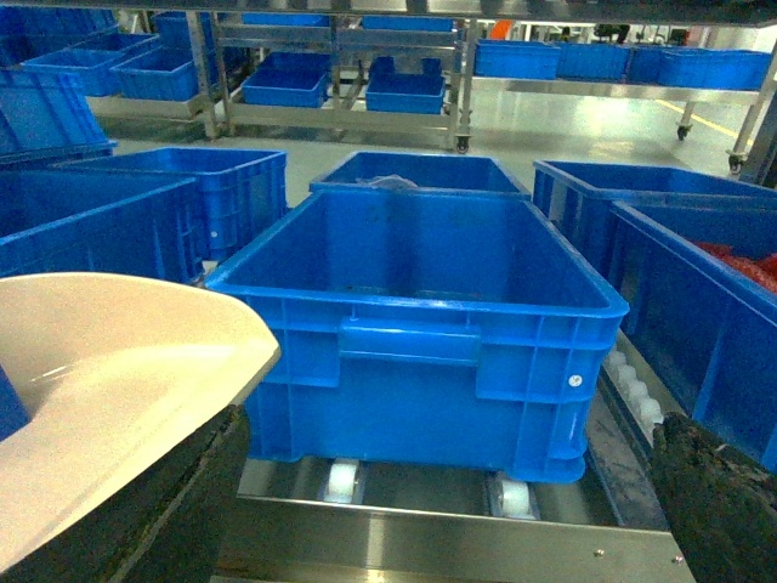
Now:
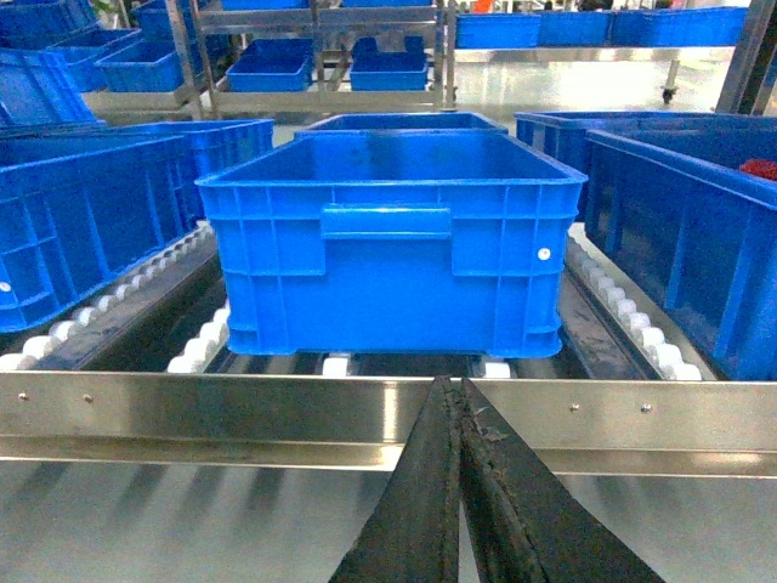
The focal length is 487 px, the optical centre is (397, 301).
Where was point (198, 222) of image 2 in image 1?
[204, 266]
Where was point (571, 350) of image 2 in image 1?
[594, 473]
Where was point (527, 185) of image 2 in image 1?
[564, 316]
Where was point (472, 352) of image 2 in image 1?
[489, 469]
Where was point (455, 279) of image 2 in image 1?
[478, 400]
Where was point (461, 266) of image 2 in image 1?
[486, 388]
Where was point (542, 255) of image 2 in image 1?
[573, 382]
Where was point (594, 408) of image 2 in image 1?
[621, 555]
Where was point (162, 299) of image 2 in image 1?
hidden
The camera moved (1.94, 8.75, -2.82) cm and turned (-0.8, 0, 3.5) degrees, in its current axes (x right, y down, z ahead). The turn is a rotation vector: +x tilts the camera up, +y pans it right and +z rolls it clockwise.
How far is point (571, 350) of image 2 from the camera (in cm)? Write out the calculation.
Match in image 1: (594, 473)
Lens distortion: small
Without the rotation = (594, 473) rotated by (0.8, 0, -3.5) degrees = (603, 453)
Parallax in y = 453 - 350 = 103 px
Pixels from centre = 453 - 301 = 152 px
Depth = (focal length * move down - pixels from centre * move ahead) / parallax = (487 * 8.75 - 152 * (-2.82)) / 103 = (4261.25 - (-428.64)) / 103 = 4689.89 / 103 = 45.5 cm
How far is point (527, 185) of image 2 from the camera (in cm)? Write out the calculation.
Match in image 1: (564, 316)
Lens distortion: small
Without the rotation = (564, 316) rotated by (0.8, 0, -3.5) degrees = (564, 299)
Parallax in y = 299 - 185 = 114 px
Pixels from centre = 299 - 301 = -2 px
Depth = (focal length * move down - pixels from centre * move ahead) / parallax = (487 * 8.75 - (-2) * (-2.82)) / 114 = (4261.25 - 5.64) / 114 = 4255.61 / 114 = 37.3 cm
